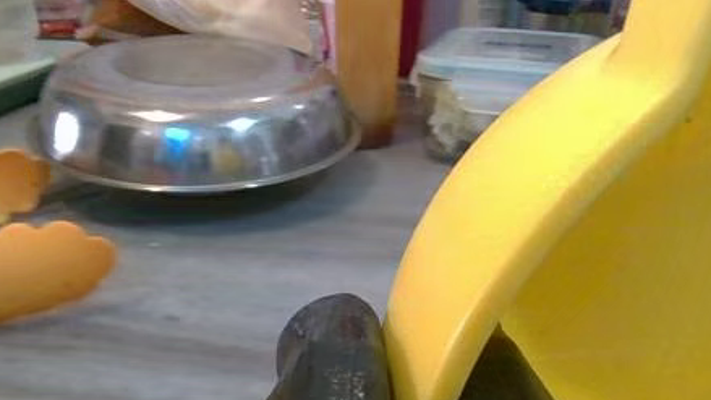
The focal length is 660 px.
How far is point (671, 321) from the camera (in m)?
0.128
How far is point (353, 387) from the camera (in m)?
0.066
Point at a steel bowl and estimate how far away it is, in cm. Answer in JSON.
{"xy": [182, 114], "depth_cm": 28.1}
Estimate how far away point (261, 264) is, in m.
0.254
